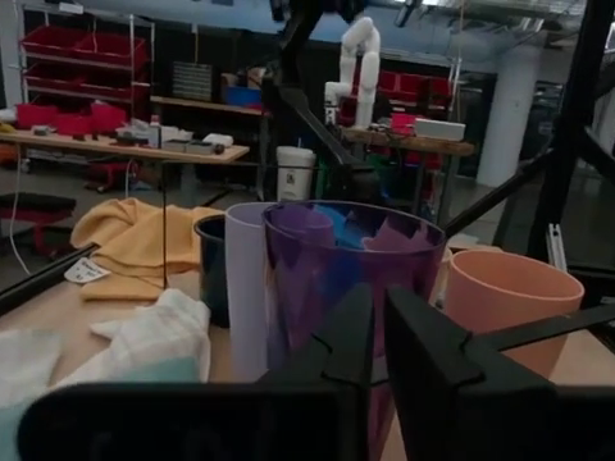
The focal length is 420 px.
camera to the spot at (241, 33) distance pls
roughly 5.03 m

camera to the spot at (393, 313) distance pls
roughly 0.09 m

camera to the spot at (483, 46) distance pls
roughly 5.27 m

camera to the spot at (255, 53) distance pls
roughly 5.04 m

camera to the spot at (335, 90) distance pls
roughly 2.48 m

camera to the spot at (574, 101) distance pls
roughly 0.66 m

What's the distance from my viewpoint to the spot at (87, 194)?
roughly 4.11 m

